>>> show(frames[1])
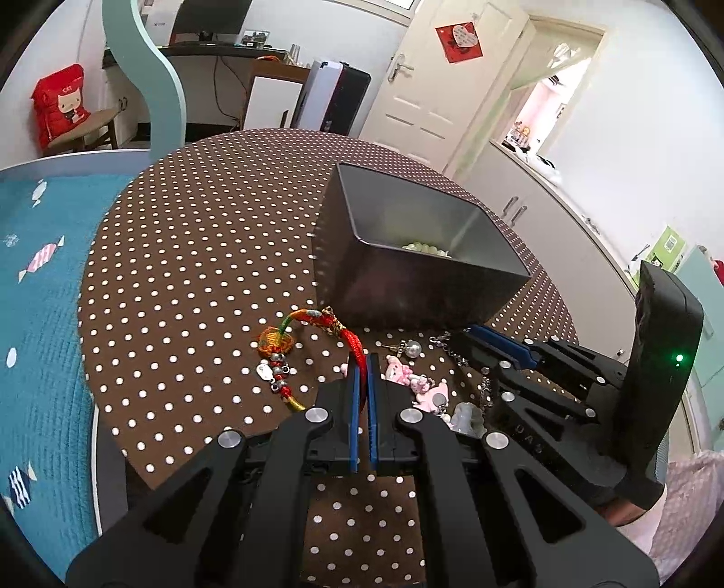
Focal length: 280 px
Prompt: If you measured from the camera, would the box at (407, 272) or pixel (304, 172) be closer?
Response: the box at (407, 272)

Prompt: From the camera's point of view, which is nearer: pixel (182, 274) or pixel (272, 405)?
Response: pixel (272, 405)

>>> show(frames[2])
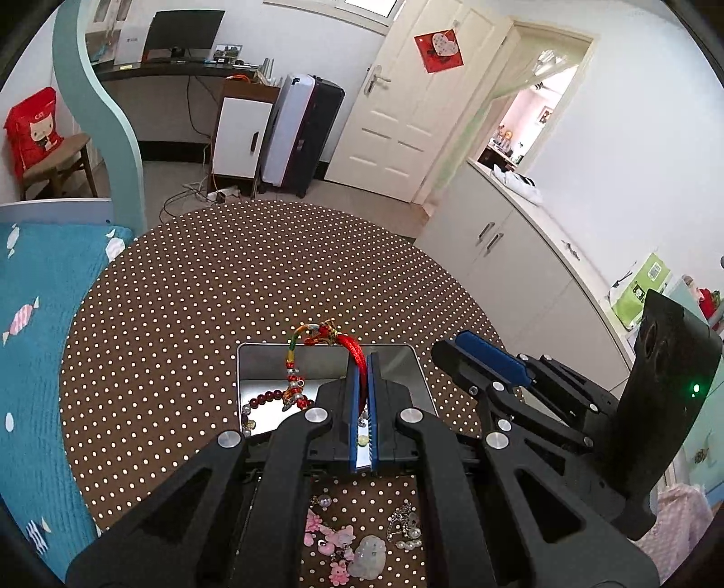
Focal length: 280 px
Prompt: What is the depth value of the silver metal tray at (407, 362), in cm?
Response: 23.3 cm

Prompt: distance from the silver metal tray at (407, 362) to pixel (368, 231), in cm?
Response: 27.6 cm

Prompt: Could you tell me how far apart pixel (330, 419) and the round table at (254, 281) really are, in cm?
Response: 25.0 cm

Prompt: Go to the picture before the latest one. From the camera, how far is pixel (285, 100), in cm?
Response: 118.3 cm

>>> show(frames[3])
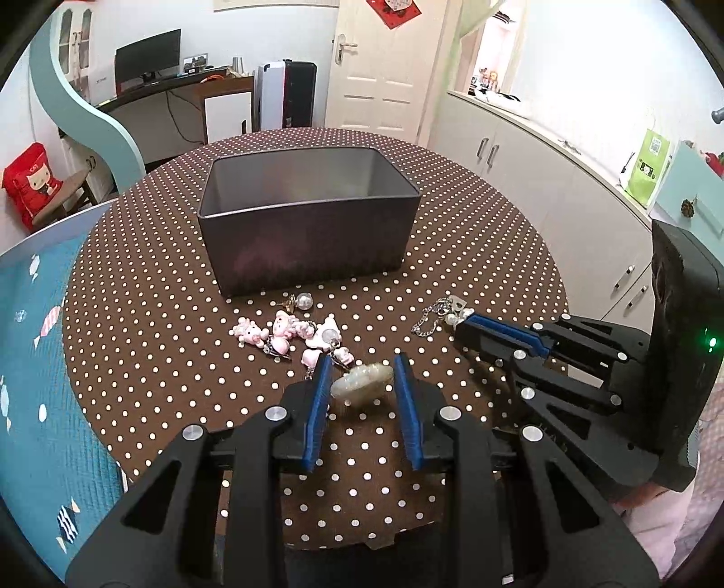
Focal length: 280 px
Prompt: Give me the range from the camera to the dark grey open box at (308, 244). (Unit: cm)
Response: 17.2 cm

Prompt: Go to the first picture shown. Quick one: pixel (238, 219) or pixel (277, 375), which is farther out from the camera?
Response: pixel (238, 219)

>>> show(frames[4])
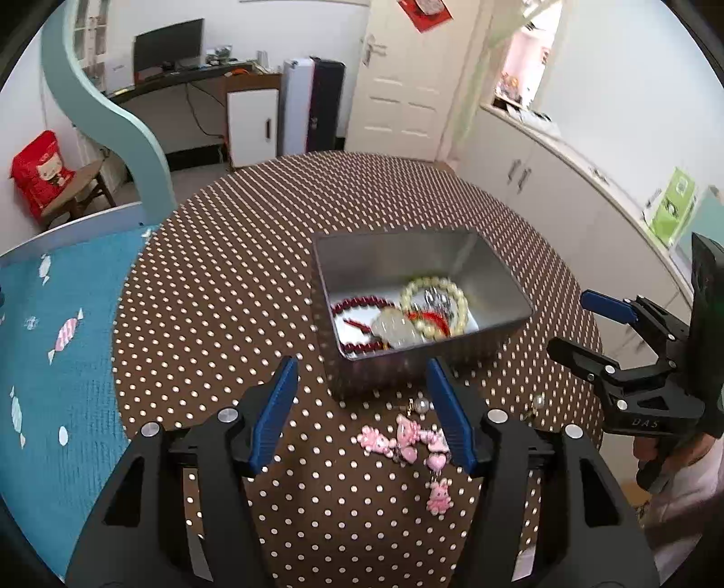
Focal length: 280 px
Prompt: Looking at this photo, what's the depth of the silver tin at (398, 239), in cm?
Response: 20.7 cm

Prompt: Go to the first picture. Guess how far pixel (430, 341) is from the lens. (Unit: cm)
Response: 19.5 cm

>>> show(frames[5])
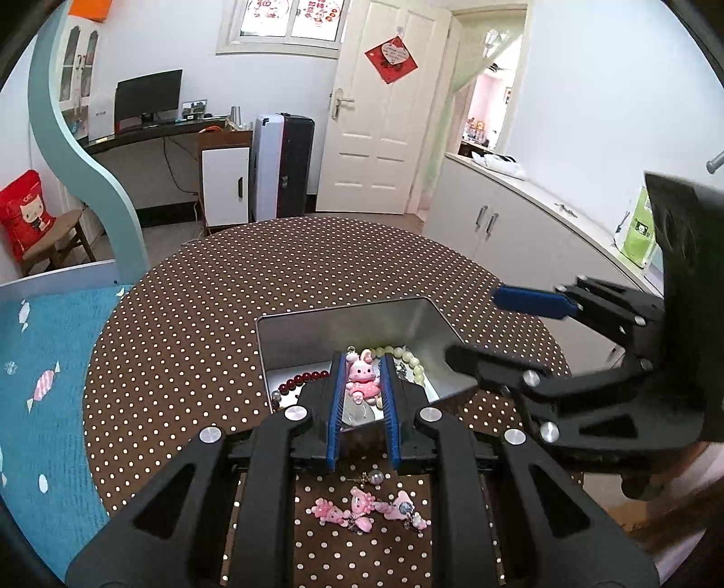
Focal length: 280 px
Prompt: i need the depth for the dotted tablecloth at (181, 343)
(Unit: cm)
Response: 22.1 cm

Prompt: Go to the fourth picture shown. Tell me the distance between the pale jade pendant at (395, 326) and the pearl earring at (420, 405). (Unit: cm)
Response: 6.2 cm

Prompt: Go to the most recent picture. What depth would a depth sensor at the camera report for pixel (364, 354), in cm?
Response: 24.4 cm

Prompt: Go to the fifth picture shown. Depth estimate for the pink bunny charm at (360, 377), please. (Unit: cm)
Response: 22.3 cm

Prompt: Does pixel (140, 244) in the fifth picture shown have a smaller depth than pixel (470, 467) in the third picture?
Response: no

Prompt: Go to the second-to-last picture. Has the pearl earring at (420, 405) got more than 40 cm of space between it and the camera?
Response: no

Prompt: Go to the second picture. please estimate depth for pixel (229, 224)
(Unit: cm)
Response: 34.1 cm

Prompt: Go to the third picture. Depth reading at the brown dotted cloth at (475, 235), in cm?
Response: 27.4 cm

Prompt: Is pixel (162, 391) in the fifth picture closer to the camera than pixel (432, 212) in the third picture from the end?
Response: yes

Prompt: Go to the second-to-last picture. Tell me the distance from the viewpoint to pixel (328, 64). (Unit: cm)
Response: 116.1 cm

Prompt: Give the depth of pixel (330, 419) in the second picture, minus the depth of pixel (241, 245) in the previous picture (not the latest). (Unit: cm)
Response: -17.9 cm

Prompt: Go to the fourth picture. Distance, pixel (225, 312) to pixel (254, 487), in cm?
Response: 13.7 cm

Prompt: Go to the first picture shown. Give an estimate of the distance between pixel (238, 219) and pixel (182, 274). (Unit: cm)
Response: 7.3 cm

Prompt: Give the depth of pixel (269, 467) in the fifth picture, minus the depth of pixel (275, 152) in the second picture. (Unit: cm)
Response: -141.1 cm

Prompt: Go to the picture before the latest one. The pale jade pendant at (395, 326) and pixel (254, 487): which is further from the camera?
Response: the pale jade pendant at (395, 326)

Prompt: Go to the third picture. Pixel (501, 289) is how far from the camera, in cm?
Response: 22.5 cm

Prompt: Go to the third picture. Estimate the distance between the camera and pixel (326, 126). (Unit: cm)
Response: 188.1 cm

